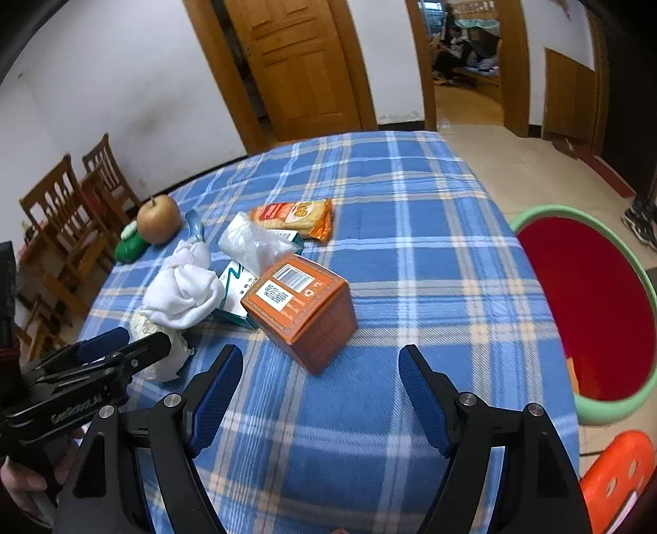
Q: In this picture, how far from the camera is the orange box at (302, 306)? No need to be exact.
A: roughly 12 centimeters
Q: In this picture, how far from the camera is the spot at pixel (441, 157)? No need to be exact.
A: roughly 27 centimeters
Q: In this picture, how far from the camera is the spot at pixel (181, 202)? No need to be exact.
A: roughly 39 centimeters
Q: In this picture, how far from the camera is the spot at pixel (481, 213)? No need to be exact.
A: roughly 20 centimeters
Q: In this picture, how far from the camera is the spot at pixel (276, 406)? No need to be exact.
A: roughly 14 centimeters
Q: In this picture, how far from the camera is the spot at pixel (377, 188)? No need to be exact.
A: roughly 26 centimeters
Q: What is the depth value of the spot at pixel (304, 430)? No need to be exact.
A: roughly 13 centimeters
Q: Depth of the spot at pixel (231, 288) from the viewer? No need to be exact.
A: roughly 19 centimeters
